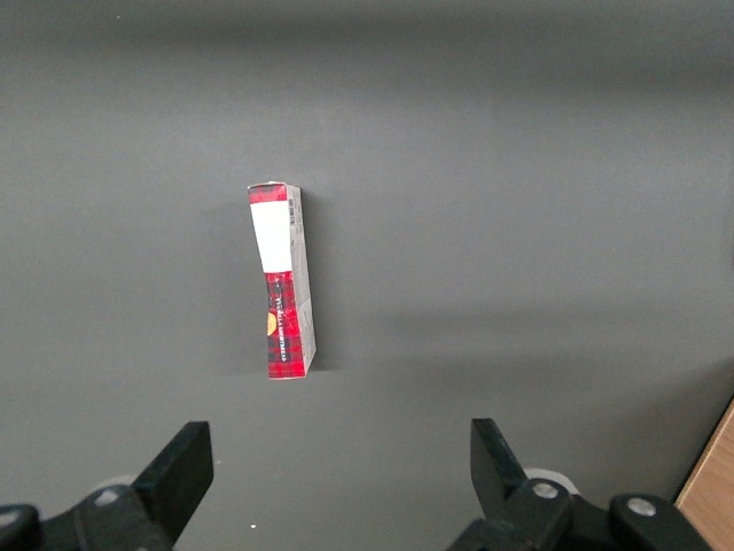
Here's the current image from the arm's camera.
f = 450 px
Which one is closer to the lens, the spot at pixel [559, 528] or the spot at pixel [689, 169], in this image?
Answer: The spot at pixel [559, 528].
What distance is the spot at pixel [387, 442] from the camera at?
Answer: 579 mm.
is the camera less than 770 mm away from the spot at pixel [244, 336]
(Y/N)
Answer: Y.
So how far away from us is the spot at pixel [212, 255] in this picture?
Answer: 526 mm.
